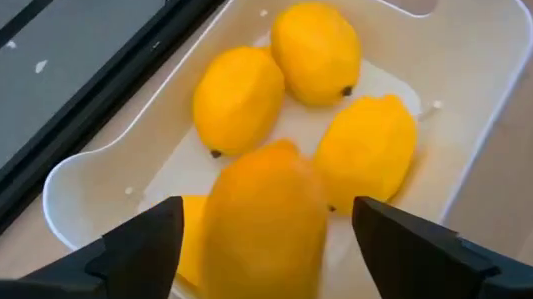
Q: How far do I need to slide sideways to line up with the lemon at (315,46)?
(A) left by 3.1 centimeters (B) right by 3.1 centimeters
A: (B) right by 3.1 centimeters
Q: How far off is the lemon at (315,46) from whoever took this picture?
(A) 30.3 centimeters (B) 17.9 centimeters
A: (B) 17.9 centimeters
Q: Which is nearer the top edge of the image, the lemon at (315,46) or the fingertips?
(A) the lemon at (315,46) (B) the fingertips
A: (A) the lemon at (315,46)
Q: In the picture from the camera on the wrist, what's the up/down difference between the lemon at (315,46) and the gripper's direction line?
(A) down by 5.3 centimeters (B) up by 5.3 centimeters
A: (B) up by 5.3 centimeters
